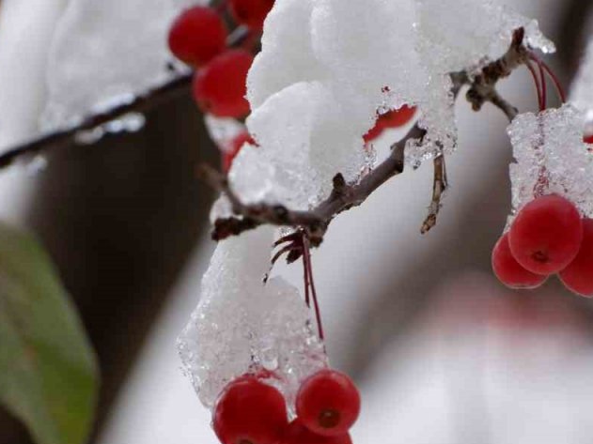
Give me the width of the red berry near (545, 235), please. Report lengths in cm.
1.0 centimeters

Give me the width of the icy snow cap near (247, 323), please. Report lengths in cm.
1.6 centimeters

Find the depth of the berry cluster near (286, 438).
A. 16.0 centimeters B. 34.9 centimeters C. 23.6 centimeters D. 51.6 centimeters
C.

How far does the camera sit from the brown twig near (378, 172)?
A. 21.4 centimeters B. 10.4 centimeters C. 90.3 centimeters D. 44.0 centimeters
A.

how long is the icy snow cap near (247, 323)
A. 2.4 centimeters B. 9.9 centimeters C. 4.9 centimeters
A.

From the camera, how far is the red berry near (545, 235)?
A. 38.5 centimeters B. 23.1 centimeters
B.

